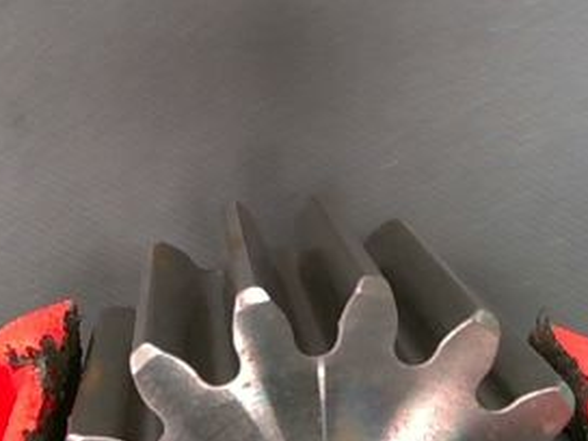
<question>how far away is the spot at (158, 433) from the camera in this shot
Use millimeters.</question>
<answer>73 millimetres</answer>
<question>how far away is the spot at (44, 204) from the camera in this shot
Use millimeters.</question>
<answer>131 millimetres</answer>
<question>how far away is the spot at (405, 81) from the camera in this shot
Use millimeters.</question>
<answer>135 millimetres</answer>
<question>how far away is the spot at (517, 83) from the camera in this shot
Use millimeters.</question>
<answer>139 millimetres</answer>
